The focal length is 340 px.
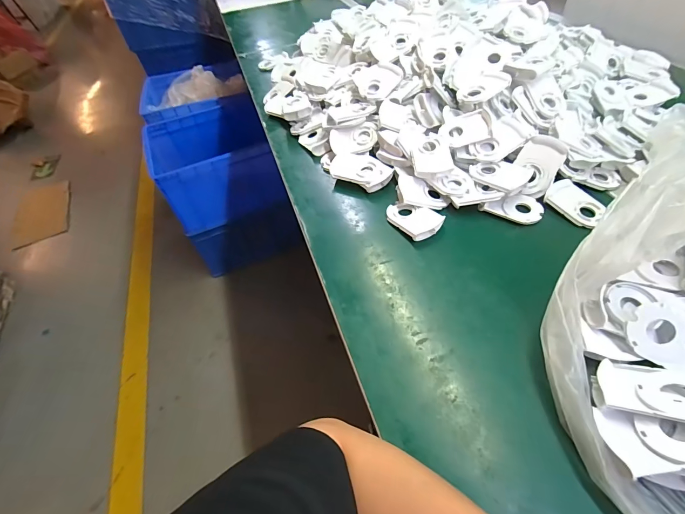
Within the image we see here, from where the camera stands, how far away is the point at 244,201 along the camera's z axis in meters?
1.41

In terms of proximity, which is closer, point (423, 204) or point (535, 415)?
point (535, 415)

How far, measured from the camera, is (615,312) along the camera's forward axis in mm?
354

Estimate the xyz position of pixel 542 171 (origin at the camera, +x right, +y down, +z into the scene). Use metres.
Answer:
(0.294, -0.126, 0.498)

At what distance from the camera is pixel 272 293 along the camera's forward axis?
157.1cm

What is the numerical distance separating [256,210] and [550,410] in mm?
1317

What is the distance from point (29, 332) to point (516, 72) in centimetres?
199.1

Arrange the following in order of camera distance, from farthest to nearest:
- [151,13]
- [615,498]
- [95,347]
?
[151,13]
[95,347]
[615,498]

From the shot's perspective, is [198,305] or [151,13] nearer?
[198,305]

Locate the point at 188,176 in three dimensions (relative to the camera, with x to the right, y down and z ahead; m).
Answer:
(-0.566, -0.294, 1.234)

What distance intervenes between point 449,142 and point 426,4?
451 millimetres

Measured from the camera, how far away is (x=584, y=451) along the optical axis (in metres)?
0.28

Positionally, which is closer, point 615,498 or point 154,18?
point 615,498

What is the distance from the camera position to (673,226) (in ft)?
1.05

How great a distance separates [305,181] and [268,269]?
3.396 ft

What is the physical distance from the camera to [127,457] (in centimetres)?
116.2

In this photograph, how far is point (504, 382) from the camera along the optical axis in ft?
1.18

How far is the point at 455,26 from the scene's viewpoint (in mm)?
642

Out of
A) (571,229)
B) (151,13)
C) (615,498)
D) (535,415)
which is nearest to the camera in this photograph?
(615,498)

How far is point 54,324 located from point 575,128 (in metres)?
2.00

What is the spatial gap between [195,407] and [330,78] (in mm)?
1236

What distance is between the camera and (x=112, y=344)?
153.3 cm

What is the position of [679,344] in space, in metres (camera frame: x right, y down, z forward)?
(0.320, 0.083, 0.320)
